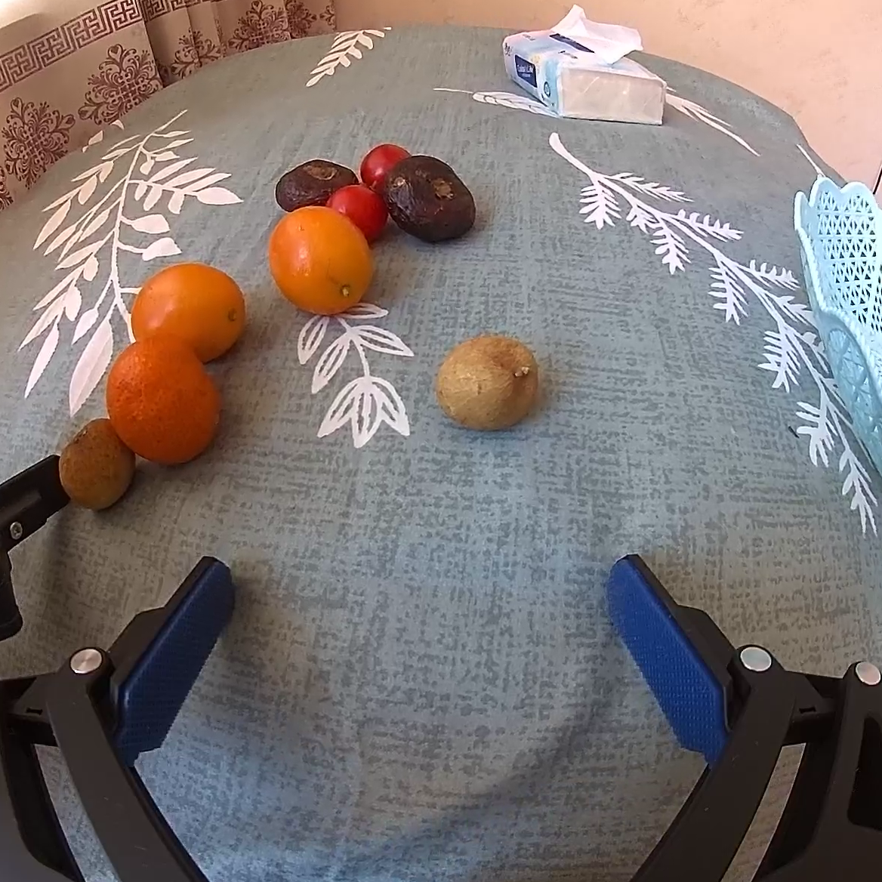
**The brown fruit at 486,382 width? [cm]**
The breadth of the brown fruit at 486,382 is about 2.8 cm.

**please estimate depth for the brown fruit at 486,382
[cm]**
Measured from the camera, the brown fruit at 486,382 is 11.9 cm away.

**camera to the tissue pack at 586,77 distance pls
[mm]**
From where the picture was taken, the tissue pack at 586,77 is about 235 mm away.

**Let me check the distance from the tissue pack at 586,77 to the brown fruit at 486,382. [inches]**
Going straight from the tissue pack at 586,77 to the brown fruit at 486,382 covers 11.0 in.

